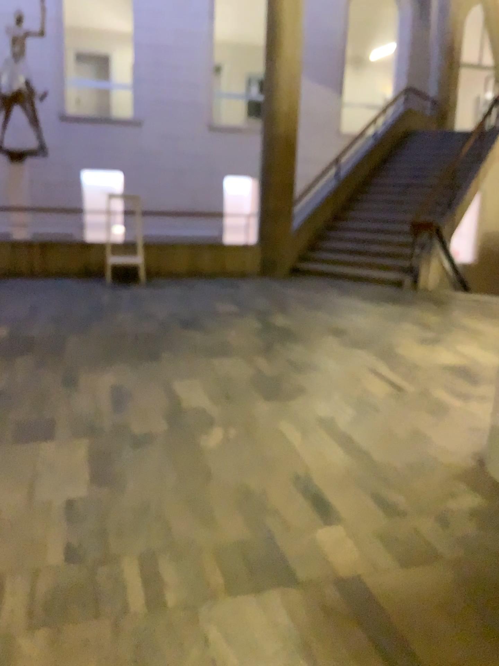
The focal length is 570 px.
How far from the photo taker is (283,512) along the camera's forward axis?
2453 mm

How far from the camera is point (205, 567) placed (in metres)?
2.09

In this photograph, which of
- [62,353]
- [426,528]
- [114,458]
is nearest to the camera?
[426,528]

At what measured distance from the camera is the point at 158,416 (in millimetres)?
3420

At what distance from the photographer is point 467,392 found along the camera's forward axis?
4008 millimetres

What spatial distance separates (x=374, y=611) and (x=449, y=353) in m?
3.34

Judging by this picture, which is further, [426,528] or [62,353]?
[62,353]

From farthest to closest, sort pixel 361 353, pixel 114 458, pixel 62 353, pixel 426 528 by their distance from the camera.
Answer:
1. pixel 361 353
2. pixel 62 353
3. pixel 114 458
4. pixel 426 528

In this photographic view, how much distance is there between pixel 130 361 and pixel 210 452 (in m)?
1.64

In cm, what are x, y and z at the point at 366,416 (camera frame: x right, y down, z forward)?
(74, 57, 355)

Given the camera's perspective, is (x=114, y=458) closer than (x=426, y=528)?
No

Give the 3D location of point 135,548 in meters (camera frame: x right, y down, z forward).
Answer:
(-0.44, 0.86, 2.18)

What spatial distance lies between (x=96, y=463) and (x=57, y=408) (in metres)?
0.81

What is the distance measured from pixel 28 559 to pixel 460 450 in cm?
225

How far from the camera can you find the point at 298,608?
1898 mm

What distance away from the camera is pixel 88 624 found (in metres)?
1.81

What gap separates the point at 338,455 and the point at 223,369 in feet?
4.99

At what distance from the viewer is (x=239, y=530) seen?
2312 millimetres

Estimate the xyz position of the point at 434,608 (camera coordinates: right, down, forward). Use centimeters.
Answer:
(63, 96, 192)

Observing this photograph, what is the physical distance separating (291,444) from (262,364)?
1438 millimetres

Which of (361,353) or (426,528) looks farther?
(361,353)

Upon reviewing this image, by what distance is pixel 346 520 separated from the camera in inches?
95.2

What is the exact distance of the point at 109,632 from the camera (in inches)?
70.0
